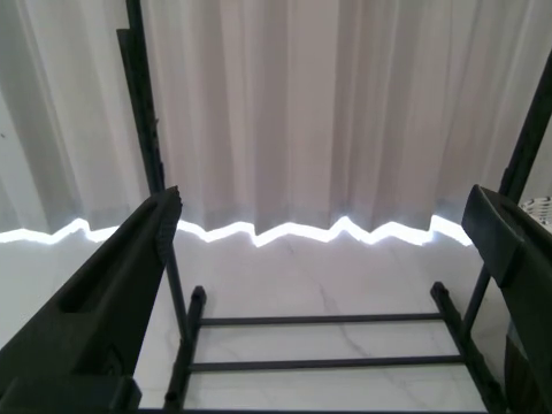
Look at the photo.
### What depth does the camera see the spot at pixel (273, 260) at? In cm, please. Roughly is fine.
126 centimetres

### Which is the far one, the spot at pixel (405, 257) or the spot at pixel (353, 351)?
the spot at pixel (405, 257)

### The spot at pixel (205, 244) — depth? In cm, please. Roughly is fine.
133 centimetres

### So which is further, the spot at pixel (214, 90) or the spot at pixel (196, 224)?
the spot at pixel (196, 224)

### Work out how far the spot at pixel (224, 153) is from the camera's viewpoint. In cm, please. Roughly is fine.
127 centimetres

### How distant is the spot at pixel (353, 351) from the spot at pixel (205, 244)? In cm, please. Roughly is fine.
63 centimetres

